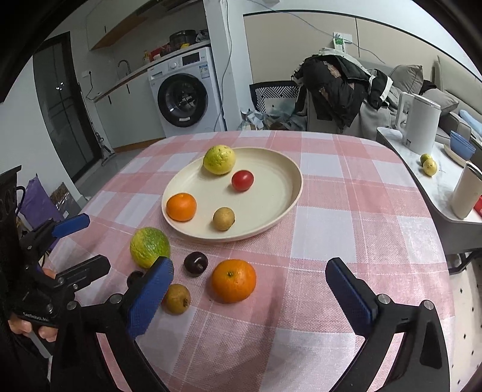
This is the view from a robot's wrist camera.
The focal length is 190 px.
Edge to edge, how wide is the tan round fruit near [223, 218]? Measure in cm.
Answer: 2.7 cm
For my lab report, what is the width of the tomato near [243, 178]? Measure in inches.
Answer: 1.3 in
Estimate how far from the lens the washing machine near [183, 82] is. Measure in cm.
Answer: 112.0 cm
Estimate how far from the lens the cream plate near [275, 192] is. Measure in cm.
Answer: 25.1 cm
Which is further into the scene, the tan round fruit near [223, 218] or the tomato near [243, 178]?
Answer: the tomato
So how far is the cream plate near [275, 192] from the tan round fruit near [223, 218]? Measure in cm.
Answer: 8.7 cm
